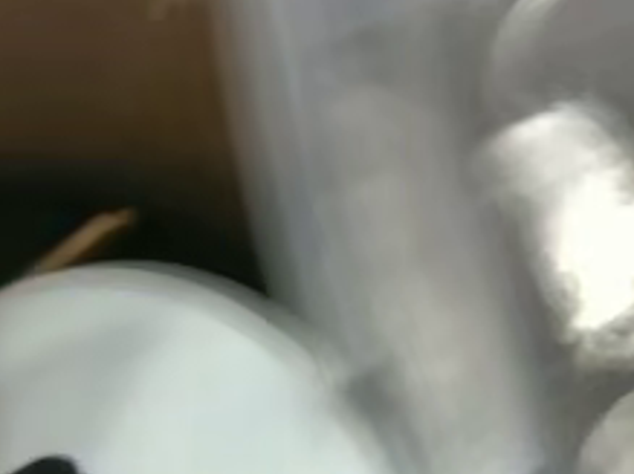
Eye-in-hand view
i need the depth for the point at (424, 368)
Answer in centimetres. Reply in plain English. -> The point at (424, 368) sits about 23.0 centimetres away.
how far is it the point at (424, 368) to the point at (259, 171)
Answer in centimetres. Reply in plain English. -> It comes to 8.0 centimetres.
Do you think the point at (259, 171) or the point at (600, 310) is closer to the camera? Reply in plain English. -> the point at (600, 310)
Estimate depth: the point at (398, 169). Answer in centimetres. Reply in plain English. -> About 24.0 centimetres from the camera.
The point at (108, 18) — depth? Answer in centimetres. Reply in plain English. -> 30.2 centimetres from the camera.
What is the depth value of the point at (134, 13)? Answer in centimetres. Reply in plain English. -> Looks like 29.8 centimetres.
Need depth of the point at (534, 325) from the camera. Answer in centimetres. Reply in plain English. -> Estimated at 23.4 centimetres.
